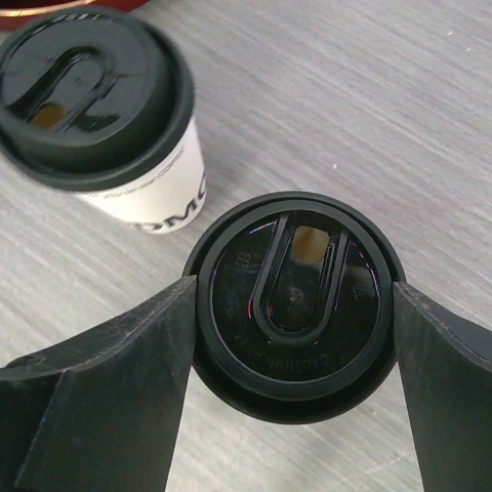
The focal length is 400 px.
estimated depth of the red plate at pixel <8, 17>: 11.5 inches
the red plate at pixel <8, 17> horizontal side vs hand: left
